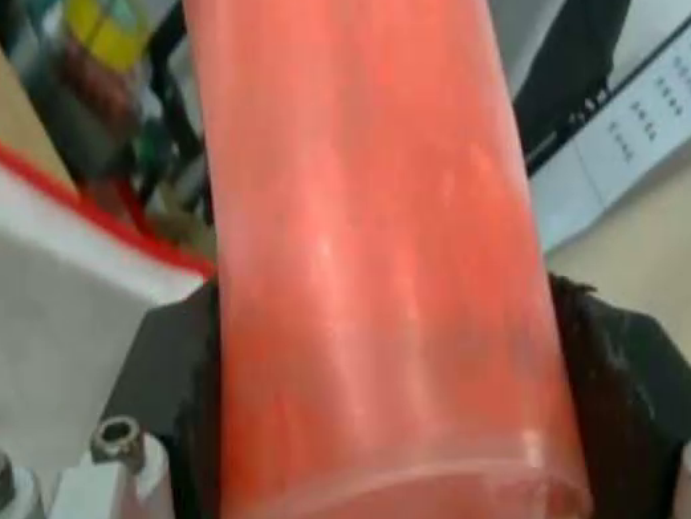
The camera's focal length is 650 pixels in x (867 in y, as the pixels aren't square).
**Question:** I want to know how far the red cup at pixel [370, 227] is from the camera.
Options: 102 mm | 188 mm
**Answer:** 102 mm

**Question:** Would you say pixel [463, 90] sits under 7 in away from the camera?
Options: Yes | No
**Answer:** Yes

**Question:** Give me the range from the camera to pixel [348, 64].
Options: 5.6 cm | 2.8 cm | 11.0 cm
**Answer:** 11.0 cm

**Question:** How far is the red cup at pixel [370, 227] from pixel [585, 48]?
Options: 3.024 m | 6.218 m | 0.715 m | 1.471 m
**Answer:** 1.471 m

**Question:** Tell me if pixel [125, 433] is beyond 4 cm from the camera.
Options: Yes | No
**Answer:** Yes

